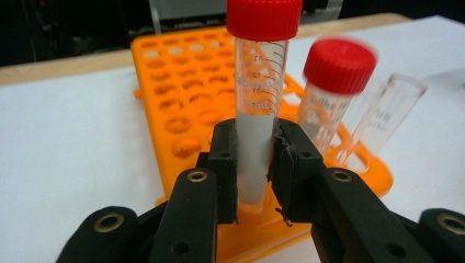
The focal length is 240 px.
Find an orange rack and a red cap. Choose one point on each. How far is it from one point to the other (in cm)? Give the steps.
Orange rack: pixel (183, 60), depth: about 23.2 cm
Red cap: pixel (262, 20), depth: about 5.5 cm
Difference in the image plane: about 7.0 cm
Depth difference = 23.2 - 5.5 = 17.7 cm
Straight-line distance = sqrt(difference in the image plane^2 + depth difference^2) = sqrt(7.0^2 + 17.7^2) = 19.0 cm
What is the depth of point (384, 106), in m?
0.114
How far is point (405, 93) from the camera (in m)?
0.105
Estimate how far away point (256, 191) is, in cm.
9.6
